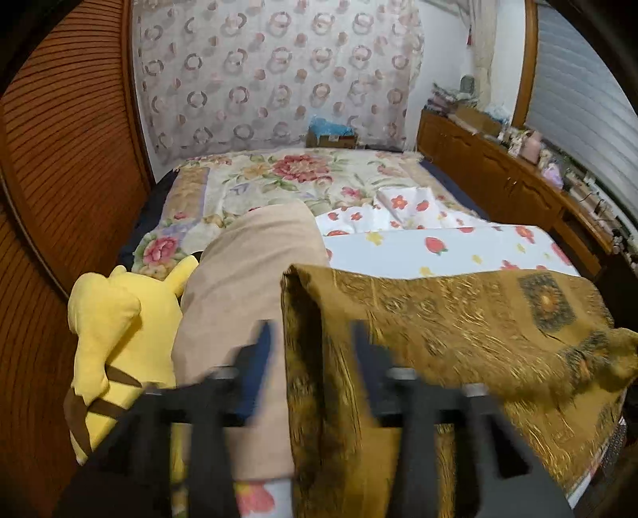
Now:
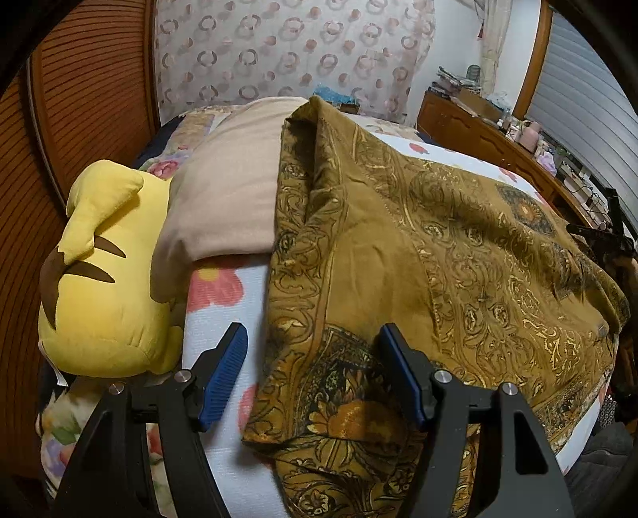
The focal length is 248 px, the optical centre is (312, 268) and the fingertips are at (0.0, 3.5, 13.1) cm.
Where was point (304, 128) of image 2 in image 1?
[306, 300]
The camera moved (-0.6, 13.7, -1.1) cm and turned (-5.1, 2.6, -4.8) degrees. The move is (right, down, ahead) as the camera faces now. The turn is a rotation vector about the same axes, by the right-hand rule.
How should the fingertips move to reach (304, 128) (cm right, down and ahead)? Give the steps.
Same point in image 1: (306, 300)
Lens distortion: too large to triangulate
Depth: about 20.7 cm
Right of the camera: about -0.7 cm
Down from the camera: about -13.2 cm
Offset = (right, down, depth) - fingertips = (-0.7, -13.2, 20.7) - (0.0, 3.5, 13.1) = (-0.7, -16.7, 7.6) cm
Would closing now pinch that exact spot? no
